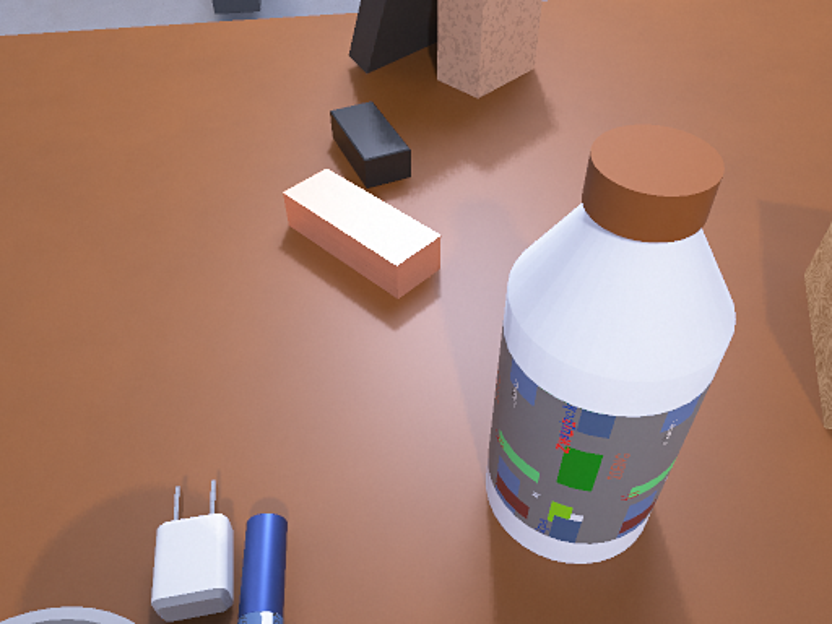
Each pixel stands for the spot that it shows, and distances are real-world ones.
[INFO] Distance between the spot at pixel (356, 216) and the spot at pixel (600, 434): 19.5 cm
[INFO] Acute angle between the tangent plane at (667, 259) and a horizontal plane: 58 degrees
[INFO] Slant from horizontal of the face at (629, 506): 90 degrees
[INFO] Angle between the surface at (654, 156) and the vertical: 90 degrees
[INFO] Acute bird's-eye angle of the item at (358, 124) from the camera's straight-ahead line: 23 degrees
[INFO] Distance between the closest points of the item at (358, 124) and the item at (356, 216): 2.1 cm
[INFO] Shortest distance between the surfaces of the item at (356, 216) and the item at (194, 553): 12.4 cm
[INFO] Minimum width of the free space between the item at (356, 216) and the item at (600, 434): 9.1 cm
